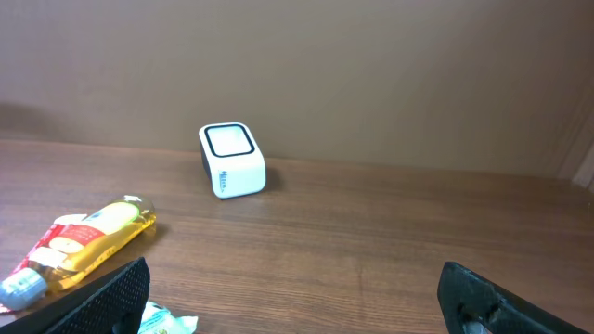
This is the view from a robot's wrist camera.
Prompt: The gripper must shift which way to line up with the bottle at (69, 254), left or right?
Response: left

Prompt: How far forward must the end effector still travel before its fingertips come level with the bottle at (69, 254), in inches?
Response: 6.4 inches

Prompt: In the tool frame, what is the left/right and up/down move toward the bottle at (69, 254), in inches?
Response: left: 9.0 inches, down: 5.3 inches

